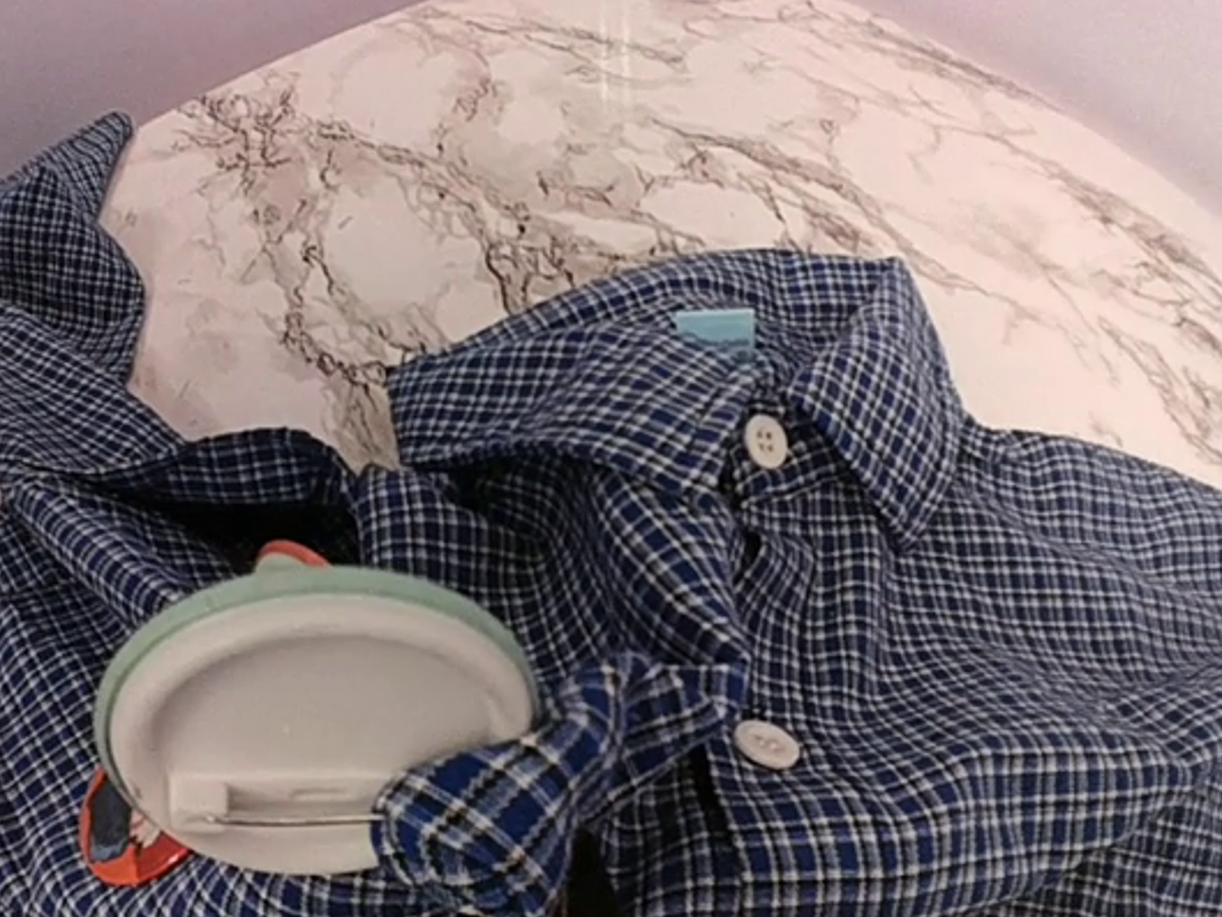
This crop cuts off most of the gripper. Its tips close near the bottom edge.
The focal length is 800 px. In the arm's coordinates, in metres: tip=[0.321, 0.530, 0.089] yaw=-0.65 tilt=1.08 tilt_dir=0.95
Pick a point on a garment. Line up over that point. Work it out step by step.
Garment: pixel (999, 629)
Going straight down, the gripper lands at: (518, 876)
Offset right in the picture ≈ 0.114 m
Offset up in the picture ≈ 0.052 m
Picture right, in the arm's axes = (cos(yaw), sin(yaw)) = (cos(-0.65), sin(-0.65)) = (0.796, -0.605)
Picture up, in the arm's axes = (-sin(yaw), cos(yaw)) = (0.605, 0.796)
Move = offset right * picture right + offset up * picture up = 0.114 * (0.796, -0.605) + 0.052 * (0.605, 0.796) = (0.122, -0.028) m
New position = tip + move = (0.321, 0.530) + (0.122, -0.028) = (0.443, 0.502) m
Distance to move = sqrt(0.122^2 + (-0.028)^2) = 0.125 m
Lined up before moving (within 0.02 m)? 0.125 >= 0.02, so no
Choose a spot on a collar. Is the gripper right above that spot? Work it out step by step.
Collar: pixel (592, 379)
Going straight down, the gripper lands at: (518, 876)
Offset right in the picture ≈ 0.016 m
Offset up in the picture ≈ 0.101 m
Picture right, in the arm's axes = (cos(yaw), sin(yaw)) = (cos(-0.65), sin(-0.65)) = (0.796, -0.605)
Picture up, in the arm's axes = (-sin(yaw), cos(yaw)) = (0.605, 0.796)
Move = offset right * picture right + offset up * picture up = 0.016 * (0.796, -0.605) + 0.101 * (0.605, 0.796) = (0.074, 0.071) m
New position = tip + move = (0.321, 0.530) + (0.074, 0.071) = (0.395, 0.601) m
Distance to move = sqrt(0.074^2 + 0.071^2) = 0.103 m
Lined up (within 0.02 m)? 0.103 >= 0.02, so no
